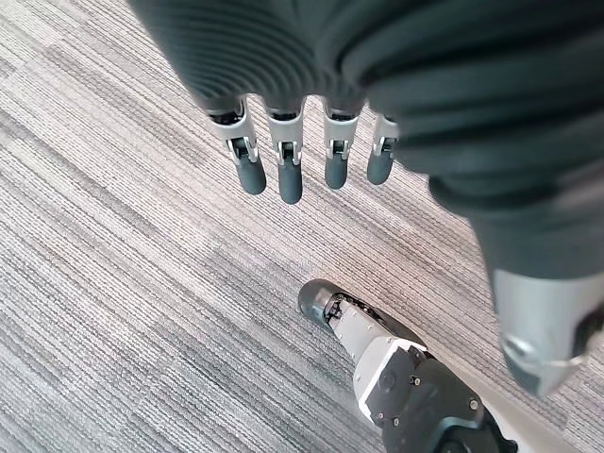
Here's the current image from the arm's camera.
For pixel [107, 302] versus pixel [121, 19], closer to the camera is pixel [107, 302].
Along the camera's viewing axis, pixel [512, 234] is 5.0 centimetres out.
The picture puts pixel [284, 159] at a depth of 15.3 centimetres.
From the viewpoint of this photo, pixel [194, 127] is 49.7 centimetres away.
Measured from the camera, the closer of pixel [500, 346] and pixel [204, 134] is pixel [500, 346].
